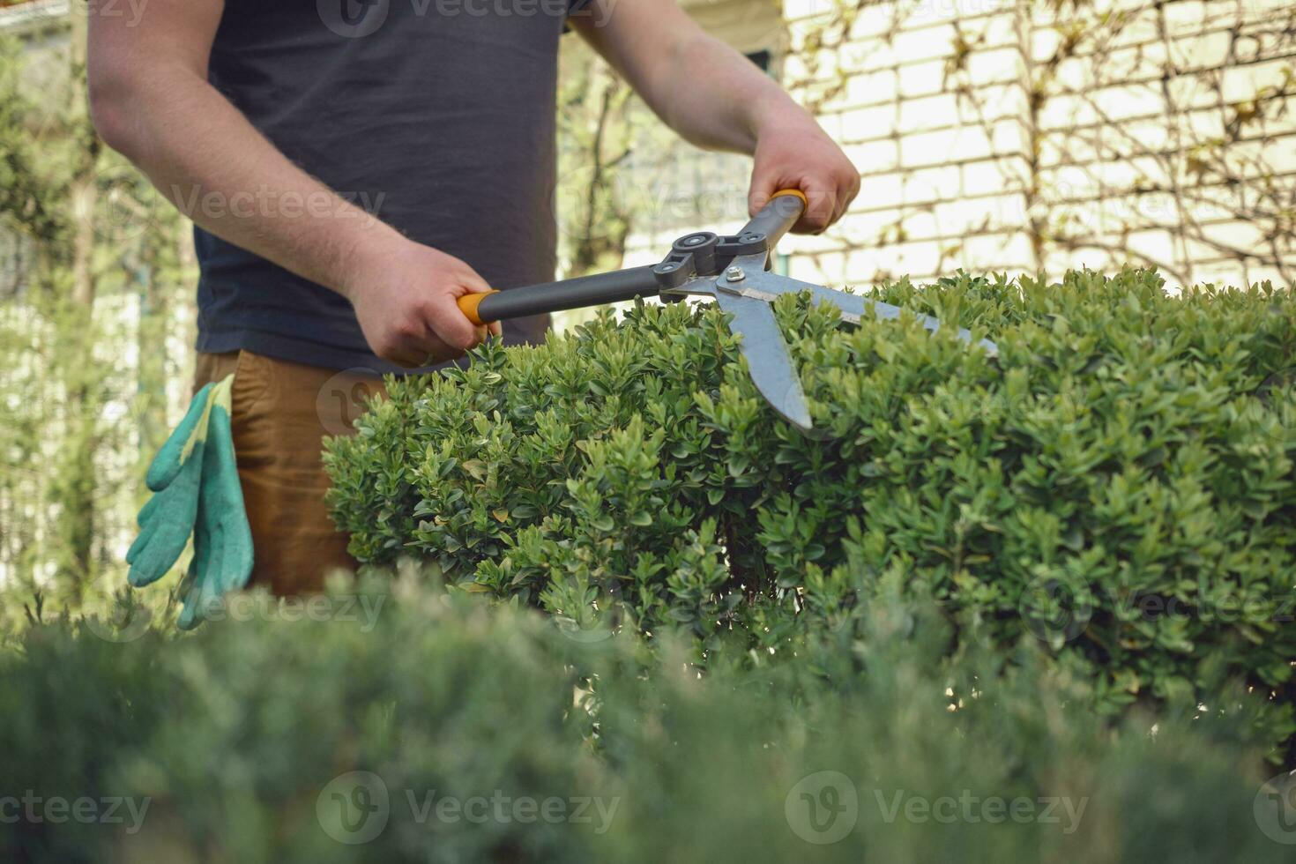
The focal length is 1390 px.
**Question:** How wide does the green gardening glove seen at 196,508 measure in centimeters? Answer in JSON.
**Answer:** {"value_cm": 11}

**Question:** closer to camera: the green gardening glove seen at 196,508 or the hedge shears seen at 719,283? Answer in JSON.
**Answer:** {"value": "hedge shears"}

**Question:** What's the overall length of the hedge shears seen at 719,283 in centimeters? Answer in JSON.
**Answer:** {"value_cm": 49}

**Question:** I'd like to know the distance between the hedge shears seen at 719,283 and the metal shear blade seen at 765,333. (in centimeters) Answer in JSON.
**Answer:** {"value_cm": 12}

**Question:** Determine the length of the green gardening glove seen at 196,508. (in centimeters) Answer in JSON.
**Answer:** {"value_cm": 25}

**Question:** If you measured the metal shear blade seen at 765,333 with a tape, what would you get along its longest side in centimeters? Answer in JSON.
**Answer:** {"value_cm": 29}

